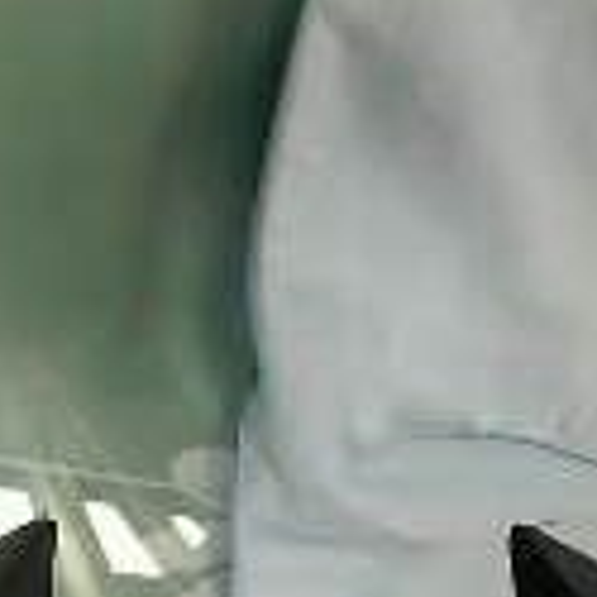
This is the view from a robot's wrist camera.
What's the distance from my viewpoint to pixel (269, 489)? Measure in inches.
That's 9.8 inches.
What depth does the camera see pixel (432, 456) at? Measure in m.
Estimated at 0.285 metres.
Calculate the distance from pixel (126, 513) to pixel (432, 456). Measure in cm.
They're about 8.9 centimetres apart.
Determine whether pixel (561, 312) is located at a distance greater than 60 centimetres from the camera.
No
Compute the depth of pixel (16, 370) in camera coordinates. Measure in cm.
About 19.4 centimetres from the camera.
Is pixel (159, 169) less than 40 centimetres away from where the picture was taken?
Yes
